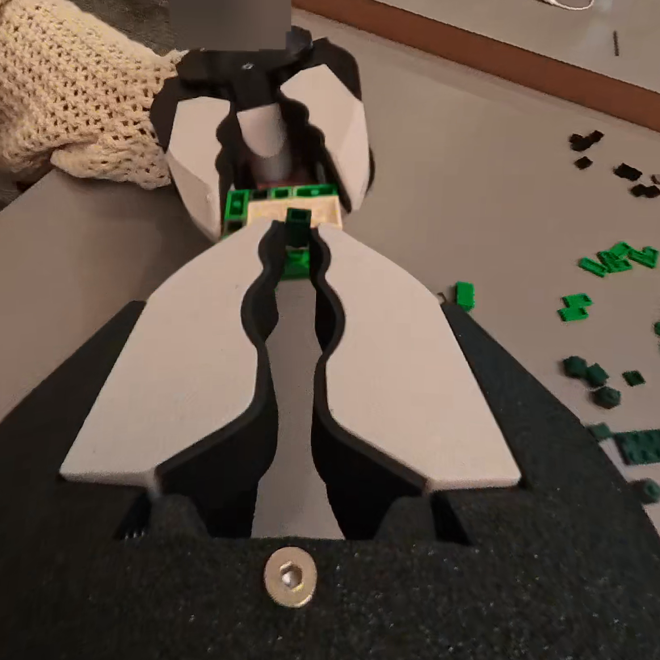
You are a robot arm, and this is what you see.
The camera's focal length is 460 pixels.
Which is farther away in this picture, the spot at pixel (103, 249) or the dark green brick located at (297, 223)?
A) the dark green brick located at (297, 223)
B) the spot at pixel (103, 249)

B

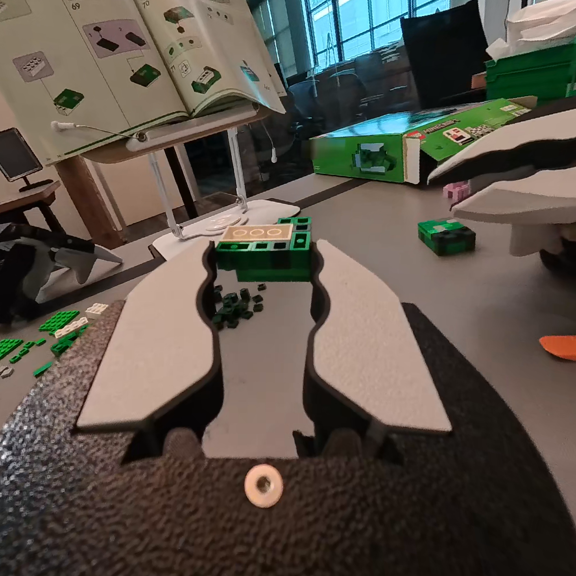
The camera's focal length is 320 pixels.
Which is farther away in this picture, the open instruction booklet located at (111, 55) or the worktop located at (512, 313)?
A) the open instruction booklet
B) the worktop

A

